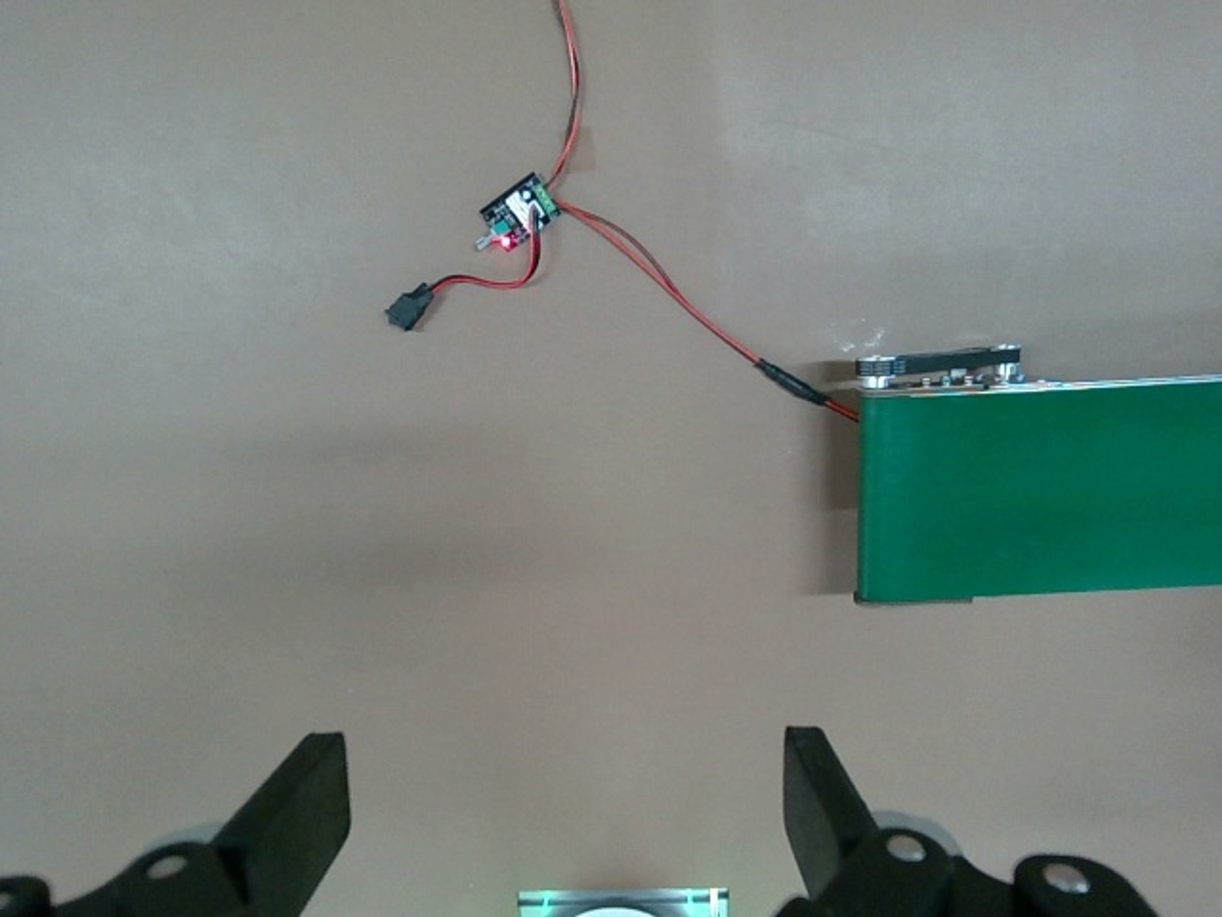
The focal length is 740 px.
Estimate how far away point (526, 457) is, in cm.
58.7
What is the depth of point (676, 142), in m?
0.528
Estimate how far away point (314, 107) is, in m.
0.528
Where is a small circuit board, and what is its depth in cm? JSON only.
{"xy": [524, 209], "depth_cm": 53.1}
